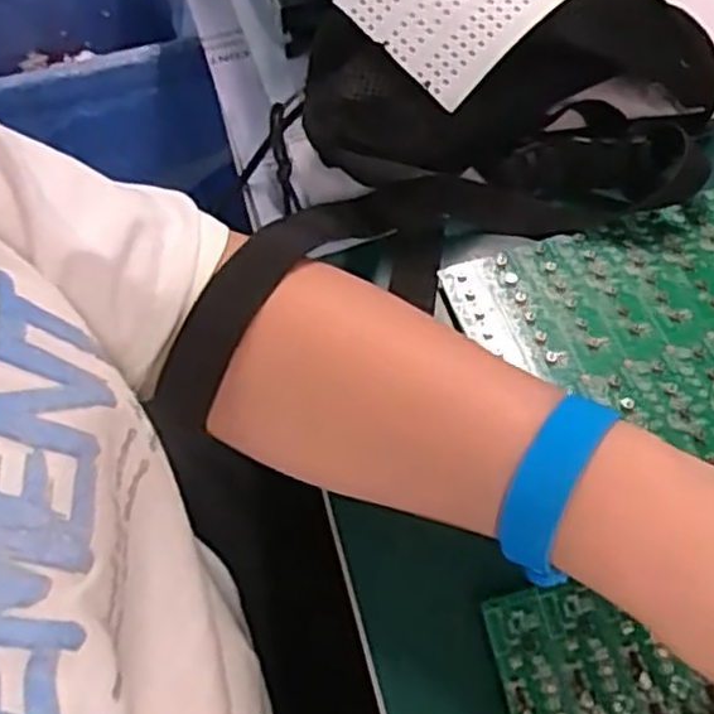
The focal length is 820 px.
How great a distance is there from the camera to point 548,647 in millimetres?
319

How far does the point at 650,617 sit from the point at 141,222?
0.226 meters

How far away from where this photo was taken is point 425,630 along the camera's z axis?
335 millimetres

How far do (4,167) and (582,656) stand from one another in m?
0.272

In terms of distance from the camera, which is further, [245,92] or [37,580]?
[245,92]

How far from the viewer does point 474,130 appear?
415mm

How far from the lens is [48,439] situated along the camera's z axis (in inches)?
10.49

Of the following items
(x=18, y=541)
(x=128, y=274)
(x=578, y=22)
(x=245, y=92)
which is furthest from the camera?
(x=245, y=92)

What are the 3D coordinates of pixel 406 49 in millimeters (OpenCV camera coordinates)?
(26, -158, 403)

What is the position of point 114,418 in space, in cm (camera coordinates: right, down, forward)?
(-7.8, 1.8, 28.9)

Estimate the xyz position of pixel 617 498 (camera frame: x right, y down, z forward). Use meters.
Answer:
(0.085, 0.045, 0.264)

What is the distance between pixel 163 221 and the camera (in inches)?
12.85

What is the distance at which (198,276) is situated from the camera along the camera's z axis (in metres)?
0.332

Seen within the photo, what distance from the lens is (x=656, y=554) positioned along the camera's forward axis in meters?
0.259

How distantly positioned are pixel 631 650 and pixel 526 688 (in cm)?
4.2

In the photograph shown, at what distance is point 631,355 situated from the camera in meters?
0.374

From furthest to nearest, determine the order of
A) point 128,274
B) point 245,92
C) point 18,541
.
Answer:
point 245,92 > point 128,274 > point 18,541

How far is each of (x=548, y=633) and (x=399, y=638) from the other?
0.189 feet

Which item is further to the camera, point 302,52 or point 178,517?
point 302,52

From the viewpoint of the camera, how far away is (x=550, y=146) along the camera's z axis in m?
0.423

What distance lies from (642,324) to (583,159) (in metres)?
0.102

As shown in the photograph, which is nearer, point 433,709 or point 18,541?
point 18,541

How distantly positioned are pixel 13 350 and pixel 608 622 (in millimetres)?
231
